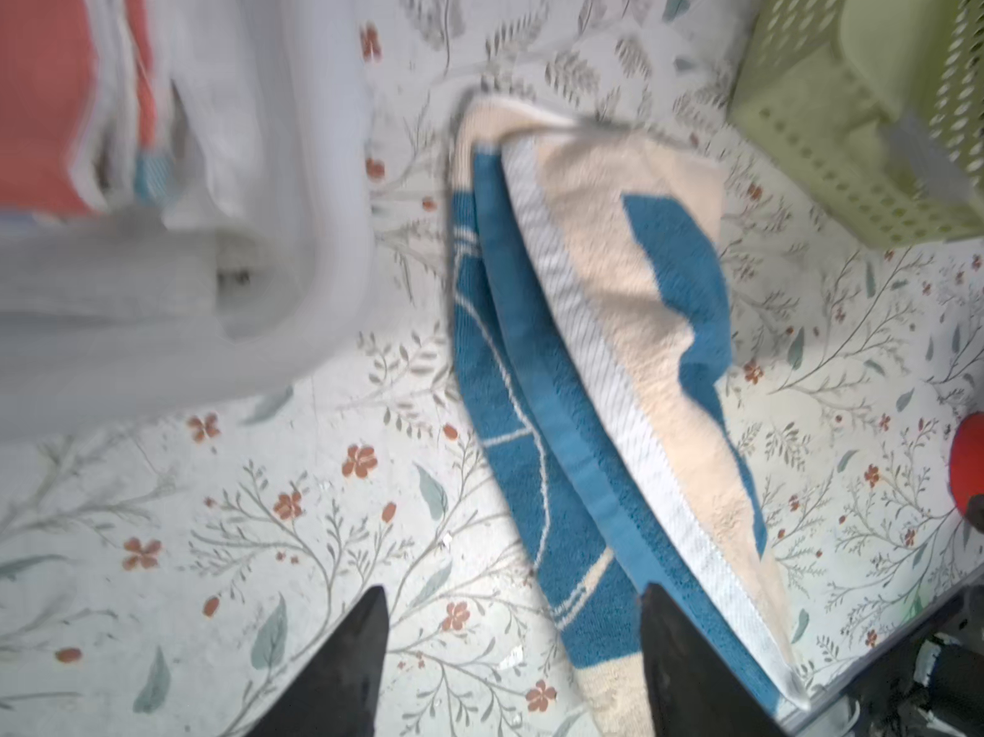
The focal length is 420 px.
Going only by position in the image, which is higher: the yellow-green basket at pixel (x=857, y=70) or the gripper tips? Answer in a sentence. In the image, the yellow-green basket at pixel (x=857, y=70) appears higher than the gripper tips.
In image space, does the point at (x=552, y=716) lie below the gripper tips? Yes.
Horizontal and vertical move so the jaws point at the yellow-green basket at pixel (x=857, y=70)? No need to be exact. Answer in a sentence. The gripper is lined up with the yellow-green basket once it moves 19 cm right and 12 cm up.
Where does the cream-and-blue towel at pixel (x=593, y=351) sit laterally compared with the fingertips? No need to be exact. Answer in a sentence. In the left-right direction, the cream-and-blue towel is displaced from the claw by 4 cm right.
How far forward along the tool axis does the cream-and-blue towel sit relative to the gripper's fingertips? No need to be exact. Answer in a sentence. The forward offset of the cream-and-blue towel from the gripper's fingertips along the approach axis is 11 cm.
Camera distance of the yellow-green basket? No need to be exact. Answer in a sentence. The yellow-green basket lies at roughly 23 cm from the camera.
